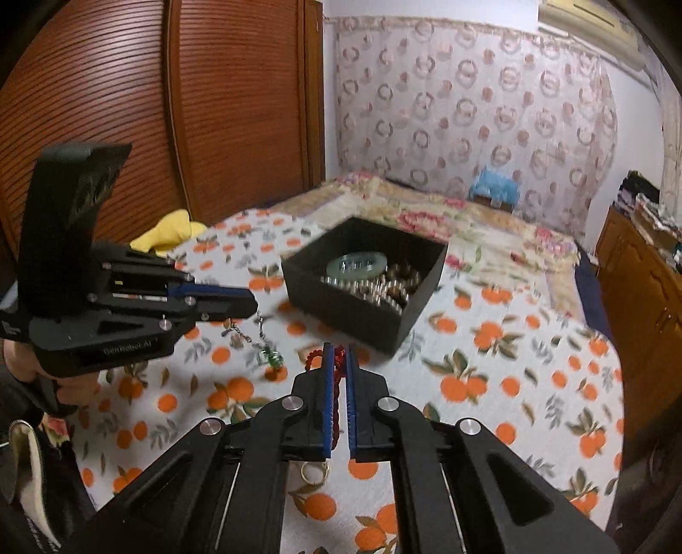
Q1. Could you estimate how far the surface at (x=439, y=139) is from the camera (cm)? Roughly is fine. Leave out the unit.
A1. 167

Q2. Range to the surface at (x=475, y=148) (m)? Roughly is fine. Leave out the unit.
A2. 1.58

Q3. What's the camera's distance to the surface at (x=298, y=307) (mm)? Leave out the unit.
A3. 277

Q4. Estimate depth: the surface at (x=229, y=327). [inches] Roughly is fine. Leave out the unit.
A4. 10

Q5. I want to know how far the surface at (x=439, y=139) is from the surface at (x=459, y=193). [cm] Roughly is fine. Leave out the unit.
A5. 46

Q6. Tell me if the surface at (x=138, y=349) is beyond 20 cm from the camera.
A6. No

